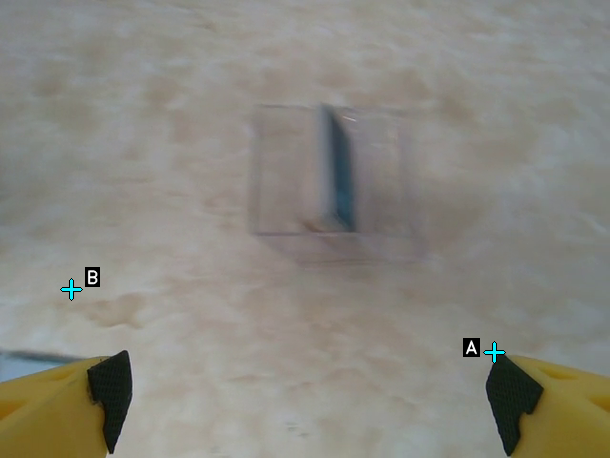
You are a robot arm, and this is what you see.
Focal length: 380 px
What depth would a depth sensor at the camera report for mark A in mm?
246

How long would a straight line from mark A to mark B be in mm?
321

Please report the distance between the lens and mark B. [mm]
302

